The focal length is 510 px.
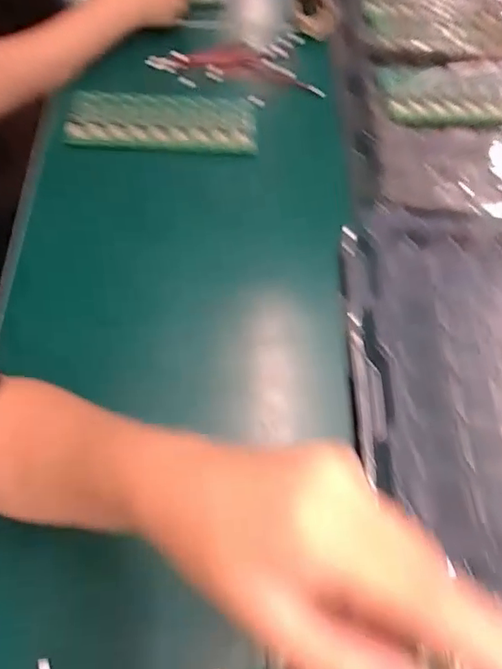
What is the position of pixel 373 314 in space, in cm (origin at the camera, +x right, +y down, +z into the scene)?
(9.5, -1.6, 39.4)

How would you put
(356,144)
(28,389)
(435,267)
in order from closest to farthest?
(28,389)
(435,267)
(356,144)

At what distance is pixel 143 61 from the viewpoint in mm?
591

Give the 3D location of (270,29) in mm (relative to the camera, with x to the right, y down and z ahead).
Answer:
(24, -384, 643)

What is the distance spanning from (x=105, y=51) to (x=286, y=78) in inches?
8.40

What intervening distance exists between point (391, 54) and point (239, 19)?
0.20 m

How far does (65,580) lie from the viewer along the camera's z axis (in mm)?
349

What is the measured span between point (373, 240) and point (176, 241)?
0.24 meters

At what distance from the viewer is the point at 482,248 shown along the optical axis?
460 millimetres

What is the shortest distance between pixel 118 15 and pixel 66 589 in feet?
1.97

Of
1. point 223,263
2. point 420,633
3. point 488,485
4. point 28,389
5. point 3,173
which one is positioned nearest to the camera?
point 420,633

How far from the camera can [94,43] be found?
58.5 centimetres

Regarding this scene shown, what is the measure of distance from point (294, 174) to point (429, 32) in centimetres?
28.1

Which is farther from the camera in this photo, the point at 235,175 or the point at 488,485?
the point at 235,175

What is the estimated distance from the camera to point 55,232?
0.55m

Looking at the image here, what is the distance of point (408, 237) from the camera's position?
17.71 inches

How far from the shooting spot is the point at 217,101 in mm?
574

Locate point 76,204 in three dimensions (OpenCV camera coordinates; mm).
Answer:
(-184, -136, 537)

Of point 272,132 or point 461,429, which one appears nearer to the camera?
point 461,429

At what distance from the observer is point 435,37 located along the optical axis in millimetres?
624

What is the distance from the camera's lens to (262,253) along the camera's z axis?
593 millimetres

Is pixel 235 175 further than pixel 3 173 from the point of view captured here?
No

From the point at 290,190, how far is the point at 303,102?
0.408 feet
